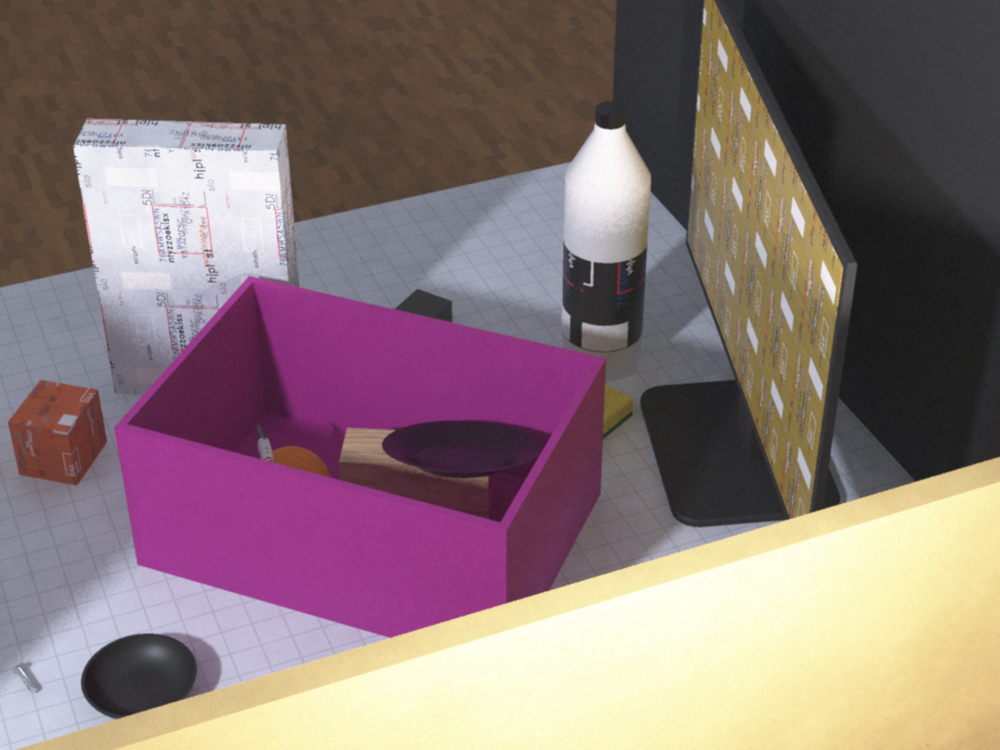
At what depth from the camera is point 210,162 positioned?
176.8 cm

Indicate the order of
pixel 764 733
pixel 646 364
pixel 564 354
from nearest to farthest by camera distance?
pixel 764 733 < pixel 564 354 < pixel 646 364

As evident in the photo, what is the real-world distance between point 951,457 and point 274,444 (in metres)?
0.68

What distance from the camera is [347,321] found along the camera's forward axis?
1804 mm

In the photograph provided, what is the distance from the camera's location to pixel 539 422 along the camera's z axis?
5.861 ft

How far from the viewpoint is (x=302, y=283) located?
6.948 ft

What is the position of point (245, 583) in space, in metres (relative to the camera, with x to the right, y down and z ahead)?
(-0.238, 0.195, 1.697)

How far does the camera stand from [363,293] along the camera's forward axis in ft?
6.89

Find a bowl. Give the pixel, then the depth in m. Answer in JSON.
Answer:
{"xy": [138, 674], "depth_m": 1.623}

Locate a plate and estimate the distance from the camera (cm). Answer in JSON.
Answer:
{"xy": [462, 447], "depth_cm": 174.6}

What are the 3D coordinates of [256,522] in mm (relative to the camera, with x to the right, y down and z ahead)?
(-220, 133, 1640)

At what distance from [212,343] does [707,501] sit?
0.51 meters

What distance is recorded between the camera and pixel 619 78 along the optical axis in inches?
89.88

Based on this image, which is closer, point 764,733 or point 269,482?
point 764,733

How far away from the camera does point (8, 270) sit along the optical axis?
3.50 m

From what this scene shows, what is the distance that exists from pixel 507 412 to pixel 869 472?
37.7 centimetres

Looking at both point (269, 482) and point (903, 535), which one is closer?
point (903, 535)

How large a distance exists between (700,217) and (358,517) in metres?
0.57

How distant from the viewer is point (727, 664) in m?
1.11
